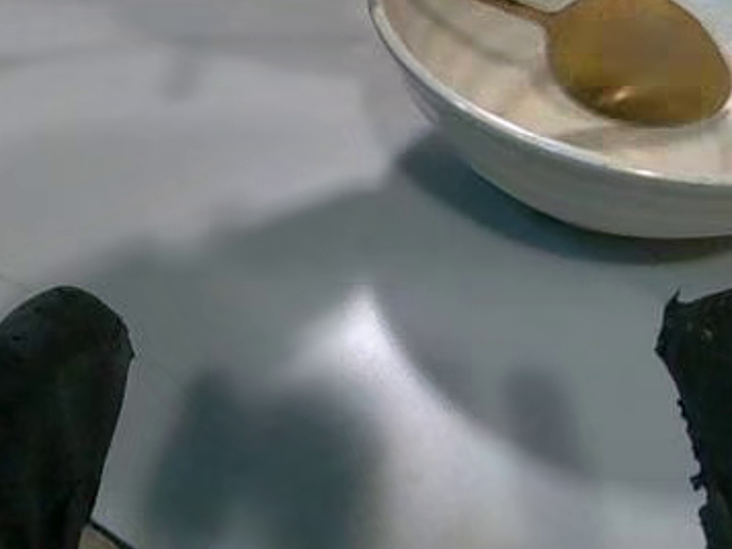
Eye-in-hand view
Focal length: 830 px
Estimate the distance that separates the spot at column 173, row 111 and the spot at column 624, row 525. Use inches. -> 7.8 in.
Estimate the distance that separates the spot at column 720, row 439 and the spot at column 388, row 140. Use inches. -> 7.9 in.
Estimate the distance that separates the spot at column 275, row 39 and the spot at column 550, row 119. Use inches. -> 4.4 in.
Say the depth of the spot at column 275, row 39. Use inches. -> 12.6 in.
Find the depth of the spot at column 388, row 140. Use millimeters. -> 278 mm.
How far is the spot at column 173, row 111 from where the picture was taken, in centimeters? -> 29.5 cm.
